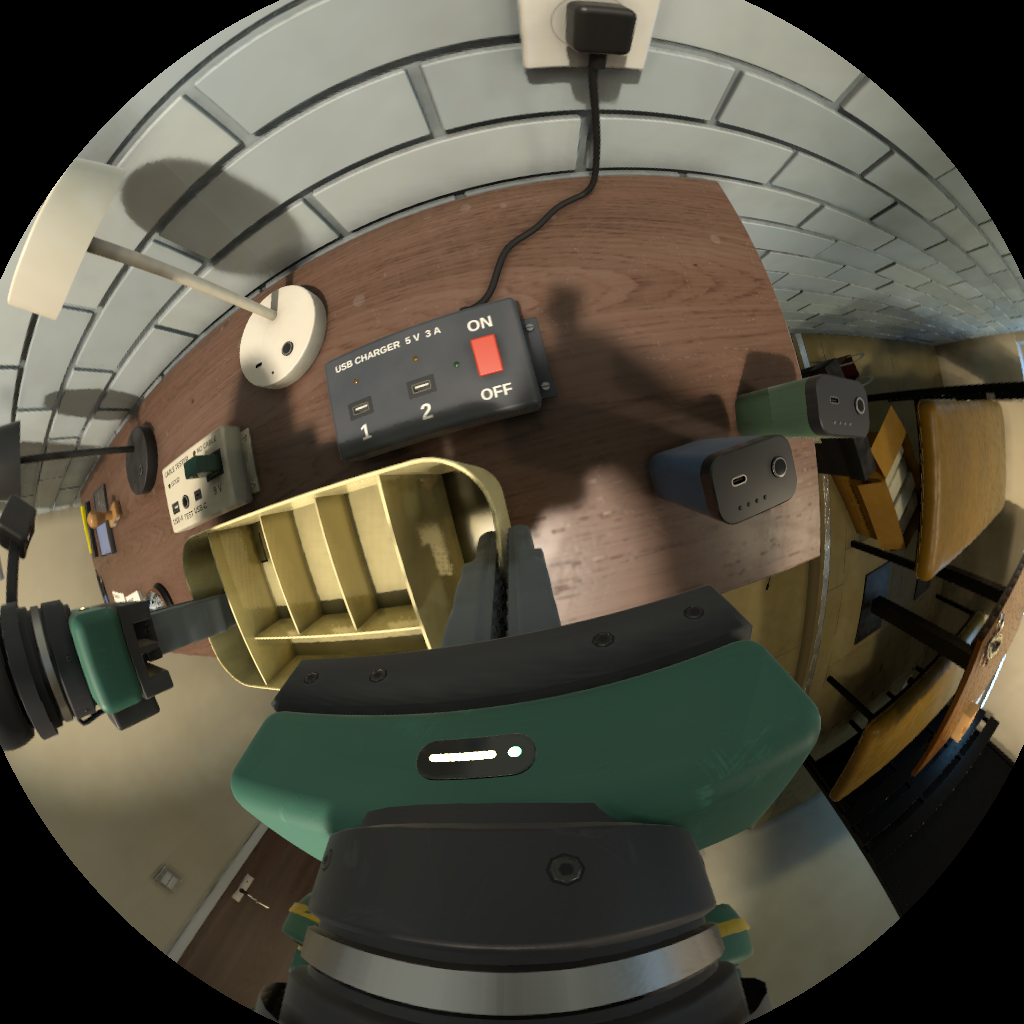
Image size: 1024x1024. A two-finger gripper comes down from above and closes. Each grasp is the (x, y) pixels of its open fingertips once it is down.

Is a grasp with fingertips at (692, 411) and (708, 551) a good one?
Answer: Yes

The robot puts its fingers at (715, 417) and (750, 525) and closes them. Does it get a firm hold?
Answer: Yes

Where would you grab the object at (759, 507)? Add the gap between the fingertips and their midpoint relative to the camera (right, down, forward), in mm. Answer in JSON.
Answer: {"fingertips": [[687, 435], [760, 516]], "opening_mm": 74, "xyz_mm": [129, -20, 173]}

